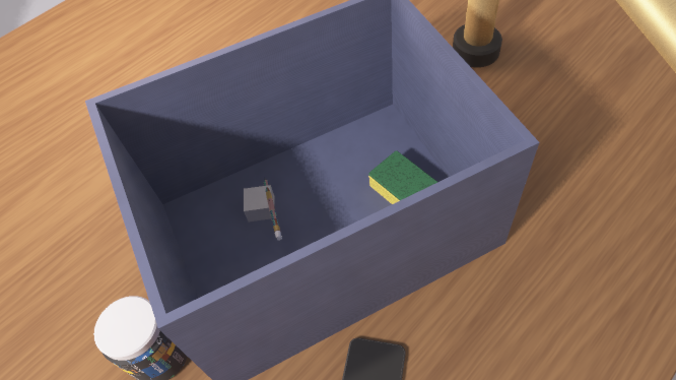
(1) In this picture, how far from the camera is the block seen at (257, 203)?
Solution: 77.1 cm.
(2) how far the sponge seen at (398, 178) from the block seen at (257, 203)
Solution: 19.7 cm.
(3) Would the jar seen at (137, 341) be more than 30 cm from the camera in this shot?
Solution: Yes.
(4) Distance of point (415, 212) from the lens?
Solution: 54.6 cm.
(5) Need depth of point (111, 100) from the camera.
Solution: 64.6 cm.
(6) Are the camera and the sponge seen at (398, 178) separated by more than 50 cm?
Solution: Yes.
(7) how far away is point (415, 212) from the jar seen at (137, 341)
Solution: 32.3 cm.
